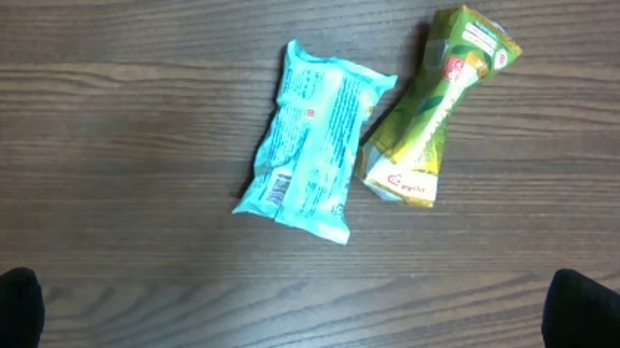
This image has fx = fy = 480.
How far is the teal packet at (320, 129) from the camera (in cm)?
33.5
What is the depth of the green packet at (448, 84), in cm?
30.8
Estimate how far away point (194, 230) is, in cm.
35.3
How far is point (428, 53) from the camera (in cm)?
32.5
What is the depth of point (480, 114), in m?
0.363
